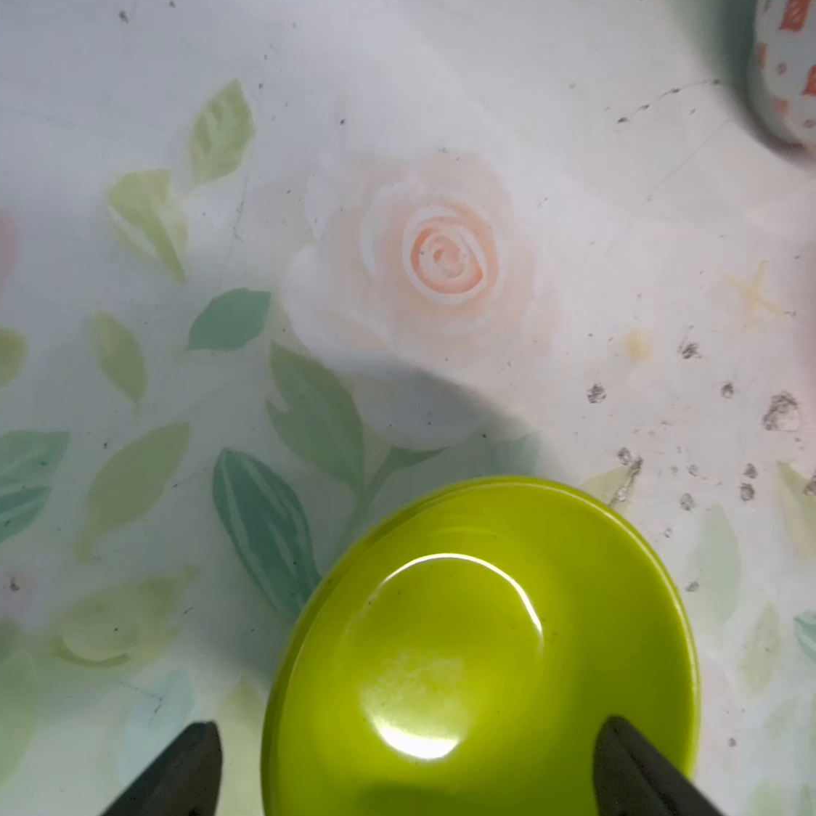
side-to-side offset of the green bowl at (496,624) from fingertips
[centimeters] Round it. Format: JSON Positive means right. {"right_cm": 3}
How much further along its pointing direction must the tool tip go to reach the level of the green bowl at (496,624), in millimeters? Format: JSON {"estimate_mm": 54}
